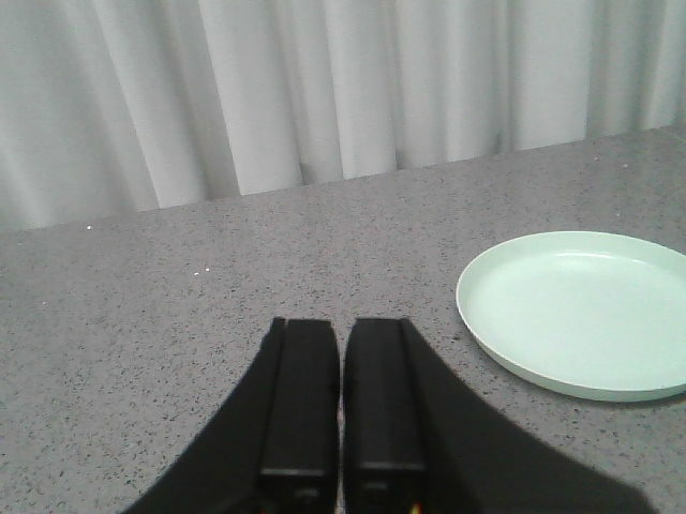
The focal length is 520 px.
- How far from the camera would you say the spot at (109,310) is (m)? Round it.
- Roughly 0.49 m.
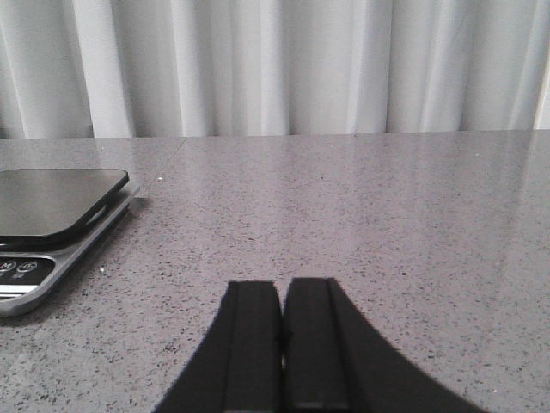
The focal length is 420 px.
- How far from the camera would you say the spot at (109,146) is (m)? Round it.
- Roughly 0.65 m.
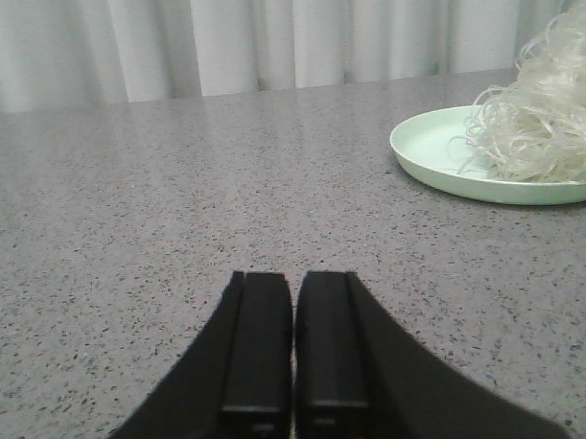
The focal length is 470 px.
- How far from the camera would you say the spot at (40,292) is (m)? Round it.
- Roughly 0.27 m.
